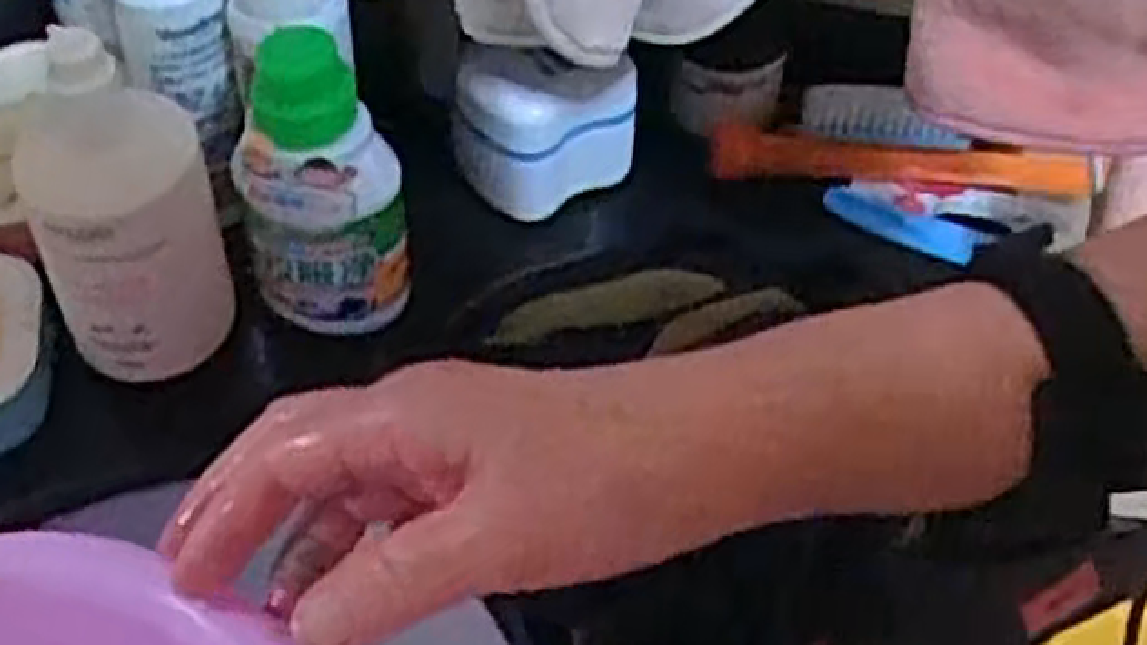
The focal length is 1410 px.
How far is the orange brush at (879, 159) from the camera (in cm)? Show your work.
Opposite edges: (708, 147), (1097, 173)
Actual size across the line of sight ~ 19.3 cm
Apparent size = sqrt((1097 - 708)**2 + (173 - 147)**2) = 390 px
Distance = focal length * actual size / apparent size = 1410 * 19.3 / 390 = 69.8 cm
